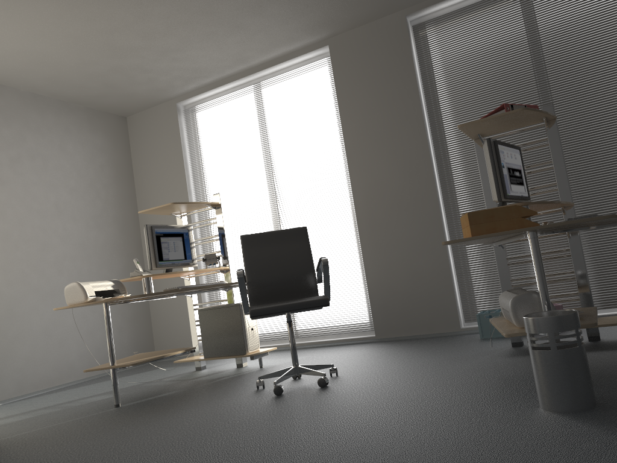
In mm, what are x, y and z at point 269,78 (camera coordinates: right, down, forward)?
(-427, -1659, 5782)

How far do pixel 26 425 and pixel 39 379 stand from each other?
166 centimetres

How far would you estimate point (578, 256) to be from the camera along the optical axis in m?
3.45

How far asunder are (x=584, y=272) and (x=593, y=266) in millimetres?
931

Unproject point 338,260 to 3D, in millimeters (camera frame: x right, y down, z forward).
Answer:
(302, 290, 5410)

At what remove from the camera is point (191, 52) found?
16.8ft

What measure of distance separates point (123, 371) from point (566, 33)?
5.37 metres

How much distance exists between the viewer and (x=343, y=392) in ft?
9.87

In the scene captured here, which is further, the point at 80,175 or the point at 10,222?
the point at 80,175

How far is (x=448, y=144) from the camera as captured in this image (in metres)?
4.78

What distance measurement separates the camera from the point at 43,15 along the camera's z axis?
4.16 metres

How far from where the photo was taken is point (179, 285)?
616 cm

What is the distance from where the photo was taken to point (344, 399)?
2.84 metres

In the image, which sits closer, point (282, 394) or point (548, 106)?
point (282, 394)

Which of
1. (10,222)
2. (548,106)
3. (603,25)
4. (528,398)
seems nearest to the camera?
(528,398)

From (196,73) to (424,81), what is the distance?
2384 millimetres

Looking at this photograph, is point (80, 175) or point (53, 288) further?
point (80, 175)

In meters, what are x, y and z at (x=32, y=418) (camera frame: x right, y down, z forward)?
(-1.93, 1.30, 3.73)

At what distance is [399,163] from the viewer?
4.93m

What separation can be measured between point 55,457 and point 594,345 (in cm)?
307

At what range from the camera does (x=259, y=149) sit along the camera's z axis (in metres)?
5.88

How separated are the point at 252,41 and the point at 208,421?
362 cm

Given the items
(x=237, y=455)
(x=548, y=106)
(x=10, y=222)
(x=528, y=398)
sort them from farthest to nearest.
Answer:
(x=10, y=222) → (x=548, y=106) → (x=528, y=398) → (x=237, y=455)
